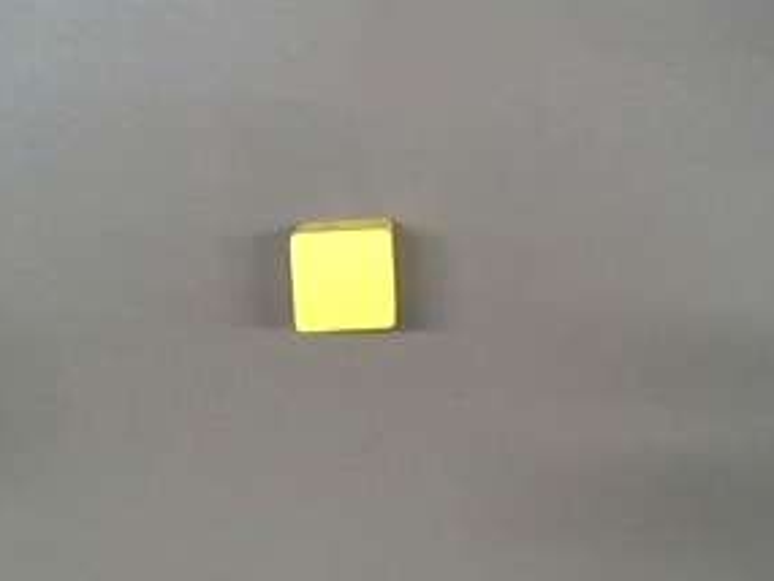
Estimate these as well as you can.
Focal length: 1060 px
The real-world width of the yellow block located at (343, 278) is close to 55 mm.
